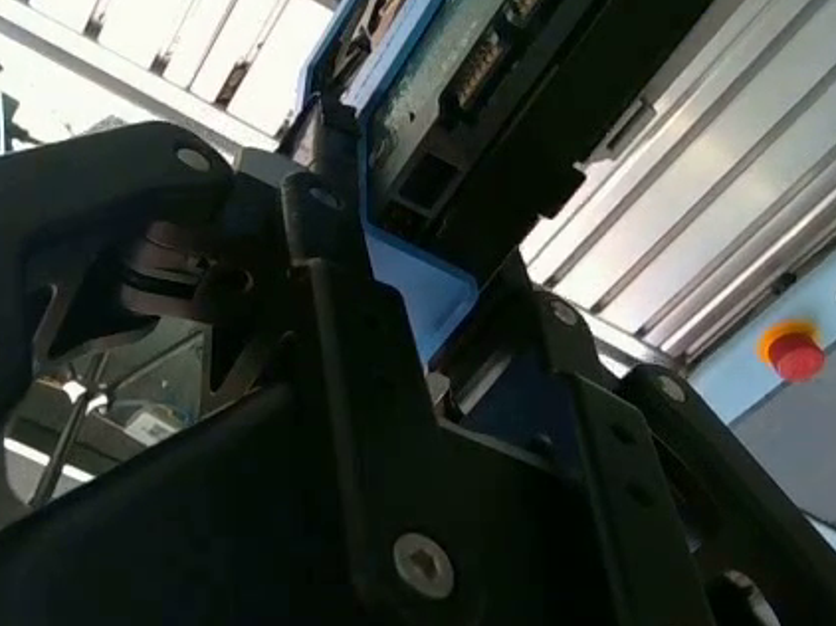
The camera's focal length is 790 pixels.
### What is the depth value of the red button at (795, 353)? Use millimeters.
It's roughly 472 millimeters from the lens.

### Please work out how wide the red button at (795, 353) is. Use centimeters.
I'd estimate 2.7 centimeters.

